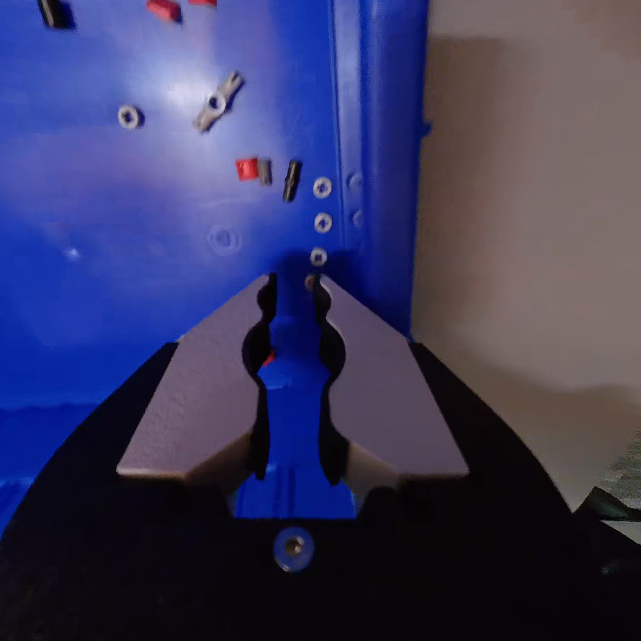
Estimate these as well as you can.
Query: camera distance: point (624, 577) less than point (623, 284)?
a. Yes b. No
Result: b
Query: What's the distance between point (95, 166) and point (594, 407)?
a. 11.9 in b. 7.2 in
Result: a
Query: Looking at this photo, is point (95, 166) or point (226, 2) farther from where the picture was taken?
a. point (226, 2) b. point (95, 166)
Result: b
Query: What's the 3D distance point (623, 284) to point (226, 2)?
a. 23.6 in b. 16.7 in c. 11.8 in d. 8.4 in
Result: d
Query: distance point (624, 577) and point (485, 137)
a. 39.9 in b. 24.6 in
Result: b
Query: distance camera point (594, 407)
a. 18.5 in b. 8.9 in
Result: b
